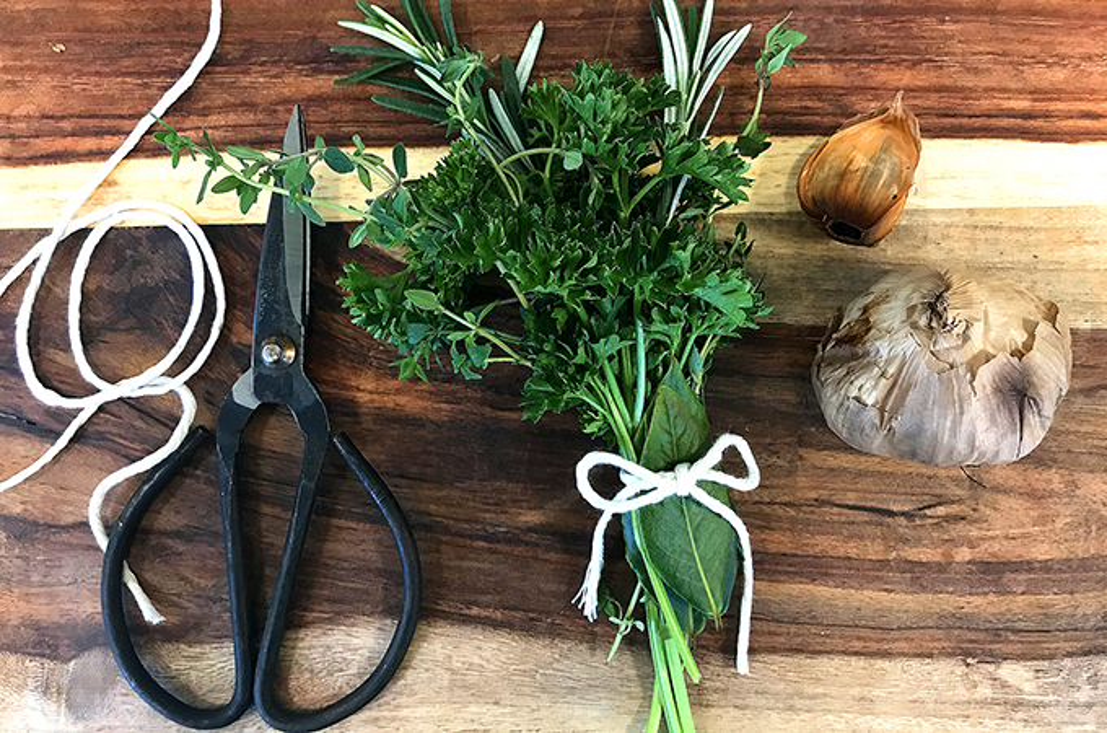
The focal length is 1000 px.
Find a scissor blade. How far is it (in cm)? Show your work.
Position in the image: (282, 272)
Endpoints: (259, 396), (298, 106)
Size in the image = sqrt((298 - 259)^2 + (396 - 106)^2) = 293 px
Actual size: about 8.1 cm
Depth = focal length * actual size / size in the image = 1000 * 8.1 / 293 = 27.6 cm
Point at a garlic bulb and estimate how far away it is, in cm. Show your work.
Position in the image: (945, 368)
Endpoints: (811, 375), (1071, 365)
Size in the image = sqrt((1071 - 811)^2 + (375 - 365)^2) = 260 px
Actual size: about 6.7 cm
Depth = focal length * actual size / size in the image = 1000 * 6.7 / 260 = 25.8 cm
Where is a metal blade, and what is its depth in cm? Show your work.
Position in the image: (297, 225)
Endpoints: (295, 106), (301, 323)
Size in the image = sqrt((301 - 295)^2 + (323 - 106)^2) = 217 px
Actual size: about 6.1 cm
Depth = focal length * actual size / size in the image = 1000 * 6.1 / 217 = 28.1 cm
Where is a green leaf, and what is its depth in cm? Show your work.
Position in the image: (687, 520)
Endpoints: (671, 370), (707, 614)
Size in the image = sqrt((707 - 671)^2 + (614 - 370)^2) = 247 px
Actual size: about 6.3 cm
Depth = focal length * actual size / size in the image = 1000 * 6.3 / 247 = 25.5 cm
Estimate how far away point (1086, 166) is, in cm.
29.3
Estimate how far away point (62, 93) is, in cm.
30.5
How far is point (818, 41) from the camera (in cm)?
29.7
